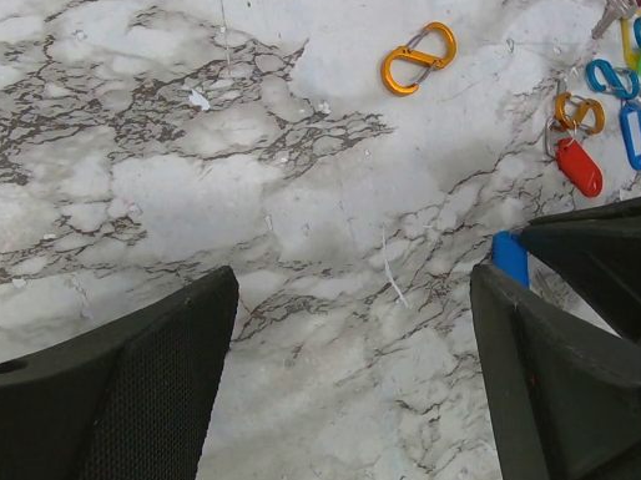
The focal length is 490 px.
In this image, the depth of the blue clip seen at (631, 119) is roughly 34 cm.
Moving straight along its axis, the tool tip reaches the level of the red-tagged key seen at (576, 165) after 14 cm.
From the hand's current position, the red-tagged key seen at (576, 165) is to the right.
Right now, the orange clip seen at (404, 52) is 14 cm from the gripper tips.
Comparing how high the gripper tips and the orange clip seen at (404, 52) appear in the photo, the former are lower.
